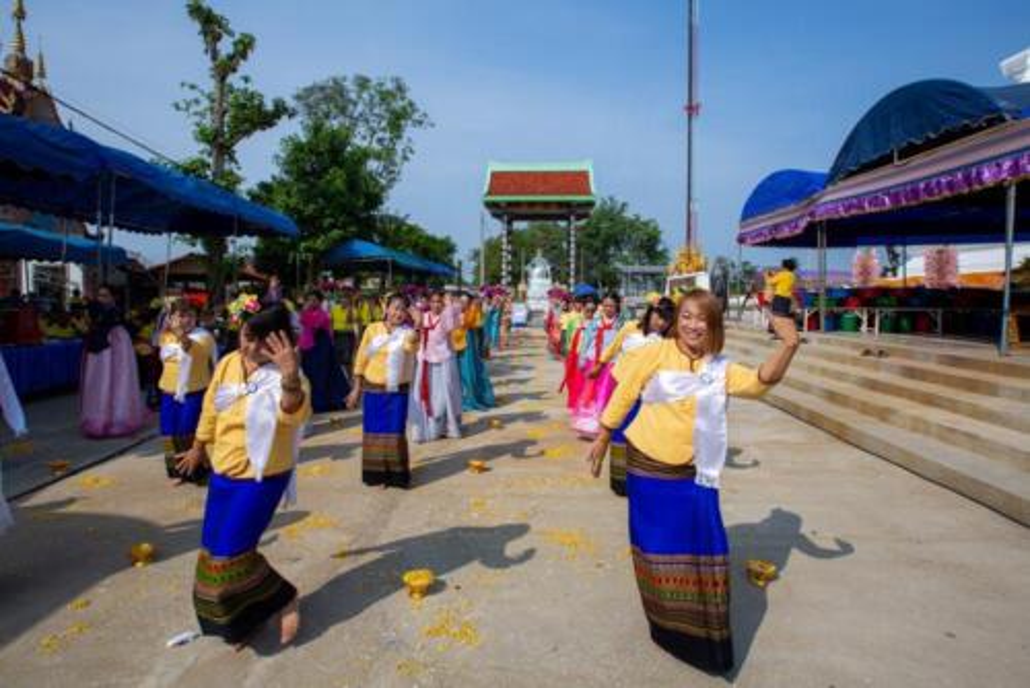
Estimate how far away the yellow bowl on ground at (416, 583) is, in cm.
360.4
